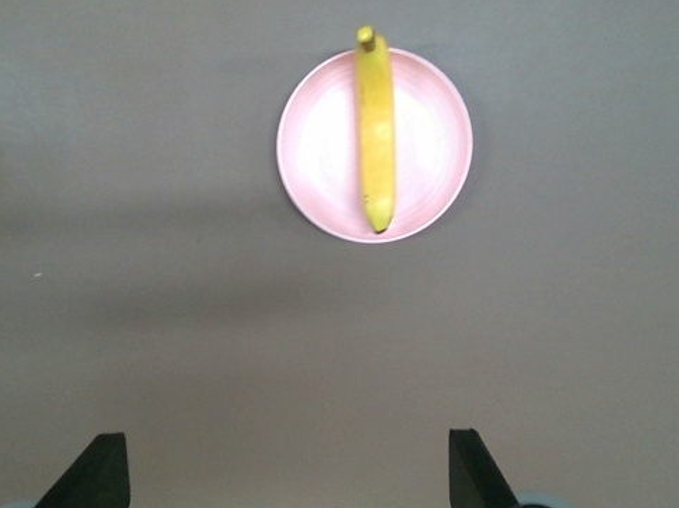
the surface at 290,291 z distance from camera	0.61 meters
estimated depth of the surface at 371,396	0.63 meters
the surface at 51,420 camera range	0.64 meters
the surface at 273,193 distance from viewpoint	0.58 meters
